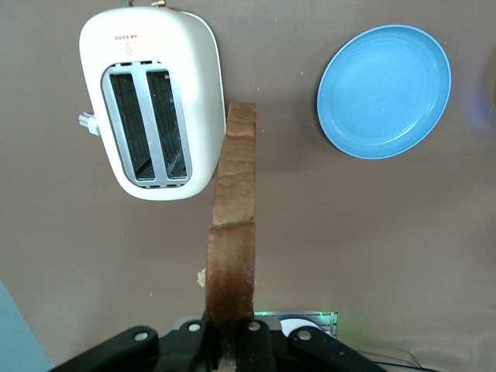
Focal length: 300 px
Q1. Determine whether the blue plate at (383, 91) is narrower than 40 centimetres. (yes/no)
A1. yes

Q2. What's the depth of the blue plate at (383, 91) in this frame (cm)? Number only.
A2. 47.1

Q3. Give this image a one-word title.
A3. Toasting

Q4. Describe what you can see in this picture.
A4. Your gripper is holding a slice of bread edge-on above a brownish-grey surface, with a white two-slot toaster and a blue plate beyond it.

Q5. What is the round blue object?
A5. It is a plate.

